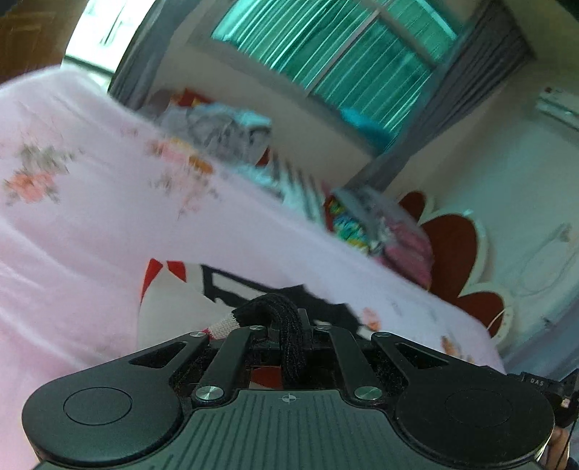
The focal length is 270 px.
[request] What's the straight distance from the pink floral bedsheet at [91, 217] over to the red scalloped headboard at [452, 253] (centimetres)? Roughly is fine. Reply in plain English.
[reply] 181 cm or so.
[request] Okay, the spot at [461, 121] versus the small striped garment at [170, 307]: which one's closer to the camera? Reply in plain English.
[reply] The closer one is the small striped garment at [170, 307].
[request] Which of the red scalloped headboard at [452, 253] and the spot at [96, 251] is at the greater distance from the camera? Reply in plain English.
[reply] The red scalloped headboard at [452, 253].
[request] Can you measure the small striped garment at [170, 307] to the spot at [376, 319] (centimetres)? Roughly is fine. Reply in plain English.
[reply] My estimate is 40 cm.
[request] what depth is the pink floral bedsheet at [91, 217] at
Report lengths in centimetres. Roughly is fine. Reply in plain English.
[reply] Depth: 24 cm.
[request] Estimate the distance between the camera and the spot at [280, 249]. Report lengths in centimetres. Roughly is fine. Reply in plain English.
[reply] The spot at [280, 249] sits about 45 cm away.
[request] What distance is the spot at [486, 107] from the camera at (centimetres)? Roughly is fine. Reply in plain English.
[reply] Depth: 162 cm.
